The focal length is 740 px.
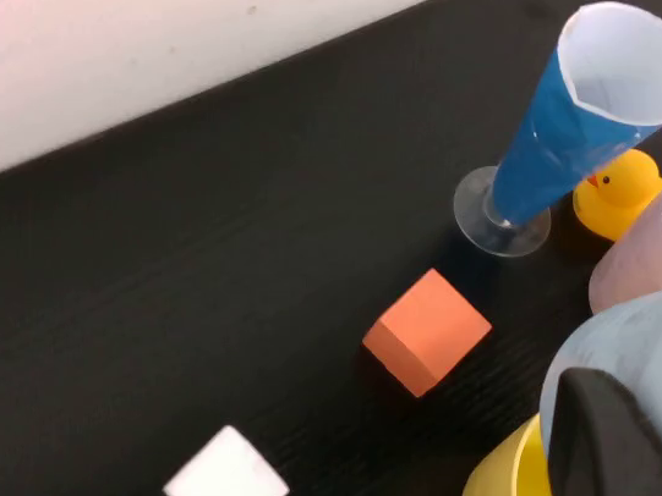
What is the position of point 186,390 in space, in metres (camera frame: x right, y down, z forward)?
(-0.064, 0.063, 0.333)

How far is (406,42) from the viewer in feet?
1.475

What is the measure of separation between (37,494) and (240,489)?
81mm

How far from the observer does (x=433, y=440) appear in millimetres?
339

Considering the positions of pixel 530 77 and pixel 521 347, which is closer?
pixel 521 347

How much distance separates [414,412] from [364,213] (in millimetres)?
107

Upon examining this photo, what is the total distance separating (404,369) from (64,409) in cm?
14.8

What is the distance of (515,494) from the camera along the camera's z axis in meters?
0.238

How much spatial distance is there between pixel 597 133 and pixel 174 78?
221 millimetres

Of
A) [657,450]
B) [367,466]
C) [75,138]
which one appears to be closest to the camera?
[657,450]

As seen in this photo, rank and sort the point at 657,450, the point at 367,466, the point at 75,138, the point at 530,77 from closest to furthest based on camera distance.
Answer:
the point at 657,450 → the point at 367,466 → the point at 75,138 → the point at 530,77

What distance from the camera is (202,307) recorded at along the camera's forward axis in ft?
1.156

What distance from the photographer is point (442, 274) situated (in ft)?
1.242

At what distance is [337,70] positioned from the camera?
1.417 feet

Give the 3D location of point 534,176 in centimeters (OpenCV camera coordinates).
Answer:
(9.0, -3.2, 32.9)

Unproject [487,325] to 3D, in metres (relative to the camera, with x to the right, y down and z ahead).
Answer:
(0.066, 0.033, 0.315)

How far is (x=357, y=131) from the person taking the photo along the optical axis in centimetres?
41.4

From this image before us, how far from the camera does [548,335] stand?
371mm

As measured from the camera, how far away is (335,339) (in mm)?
354

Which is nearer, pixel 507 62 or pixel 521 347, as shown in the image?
pixel 521 347

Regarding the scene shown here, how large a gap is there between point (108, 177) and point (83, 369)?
0.330ft

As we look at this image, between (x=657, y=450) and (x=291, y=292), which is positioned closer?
(x=657, y=450)

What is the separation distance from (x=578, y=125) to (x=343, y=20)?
201mm
